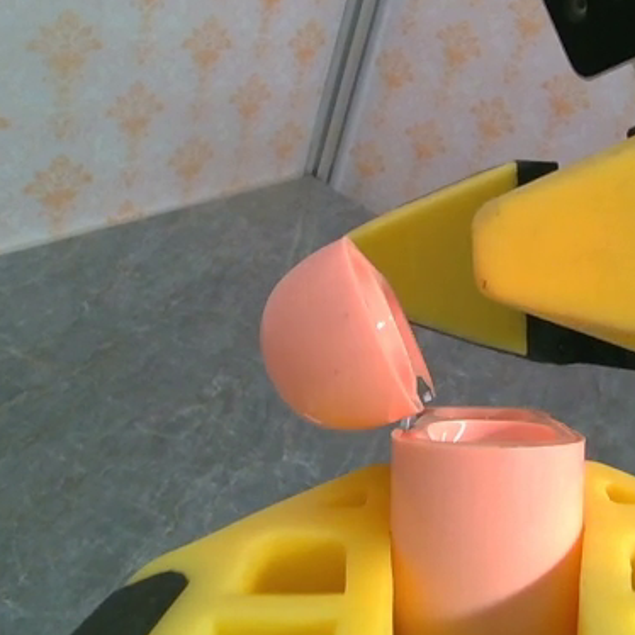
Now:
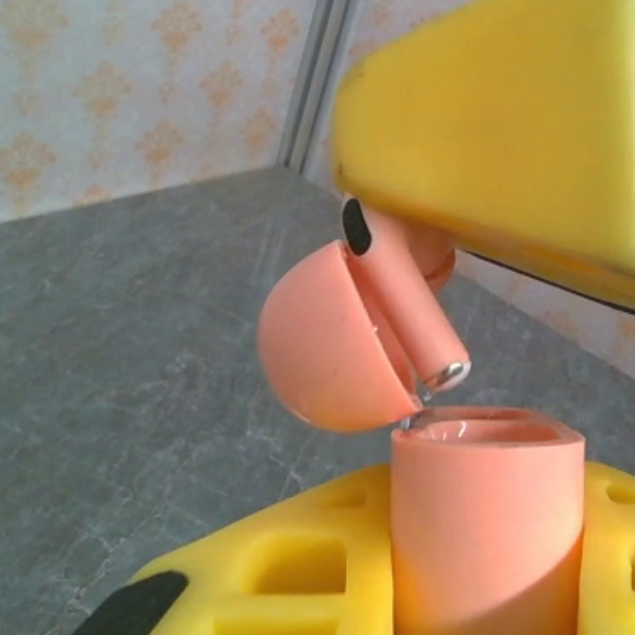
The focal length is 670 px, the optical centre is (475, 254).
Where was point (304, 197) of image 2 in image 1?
[333, 209]
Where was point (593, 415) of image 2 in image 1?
[625, 431]
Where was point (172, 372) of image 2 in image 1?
[209, 396]
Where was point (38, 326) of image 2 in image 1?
[78, 351]
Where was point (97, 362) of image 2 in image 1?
[136, 387]
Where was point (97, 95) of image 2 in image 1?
[130, 115]
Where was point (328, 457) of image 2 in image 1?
hidden
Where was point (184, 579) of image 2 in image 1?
on the gripper
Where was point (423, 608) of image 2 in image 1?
moved
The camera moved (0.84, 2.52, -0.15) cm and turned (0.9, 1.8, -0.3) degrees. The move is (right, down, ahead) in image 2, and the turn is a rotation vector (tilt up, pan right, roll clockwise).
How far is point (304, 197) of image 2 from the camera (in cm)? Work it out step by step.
In image 1: (333, 209)
Lens distortion: small
With the camera's turn undone = (333, 209) rotated by (-0.9, -1.8, 0.3) degrees = (311, 218)
Parallax in y = 218 − 197 = 21 px
Pixels from centre = 218 − 254 = -36 px
Depth = (focal length × move down − pixels from centre × move ahead) ÷ parallax = (670 × 2.52 − (-36) × (-0.15)) ÷ 21 = (1688.4 − 5.4) ÷ 21 = 1683 ÷ 21 = 80.1 cm
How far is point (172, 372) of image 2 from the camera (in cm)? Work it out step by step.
In image 1: (209, 396)
Lens distortion: small
With the camera's turn undone = (209, 396) rotated by (-0.9, -1.8, 0.3) degrees = (183, 408)
Parallax in y = 408 − 372 = 36 px
Pixels from centre = 408 − 254 = 154 px
Depth = (focal length × move down − pixels from centre × move ahead) ÷ parallax = (670 × 2.52 − 154 × (-0.15)) ÷ 36 = (1688.4 − (-23.1)) ÷ 36 = 1711.5 ÷ 36 = 47.5 cm
